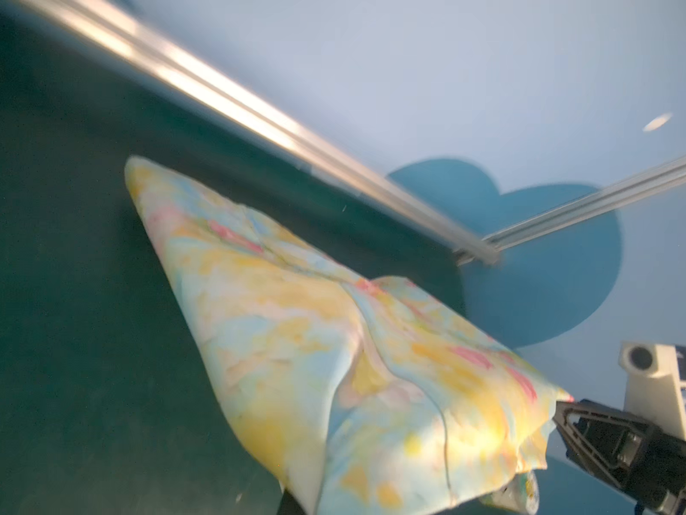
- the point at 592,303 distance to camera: 24.2 inches
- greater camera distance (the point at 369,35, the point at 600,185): the point at 600,185
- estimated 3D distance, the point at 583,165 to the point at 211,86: 24.1 inches
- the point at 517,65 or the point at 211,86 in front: the point at 211,86
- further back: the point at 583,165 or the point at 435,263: the point at 435,263
